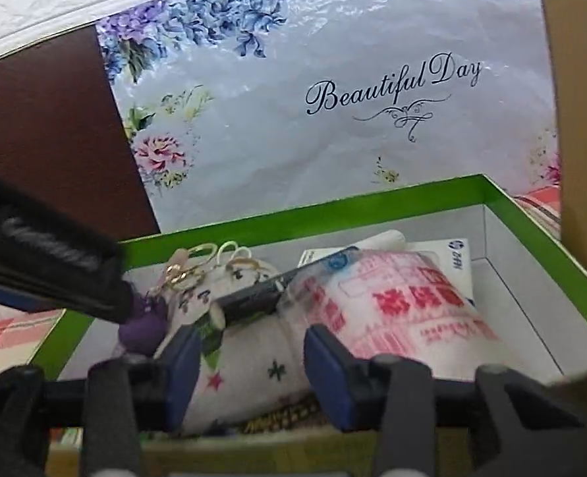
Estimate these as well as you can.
* **the spot at [384, 373] distance from lens:** 9.7 cm.
* **the spot at [134, 352] z-depth:** 25.9 cm.
* **distance from camera to the spot at [4, 420]:** 6.6 cm.
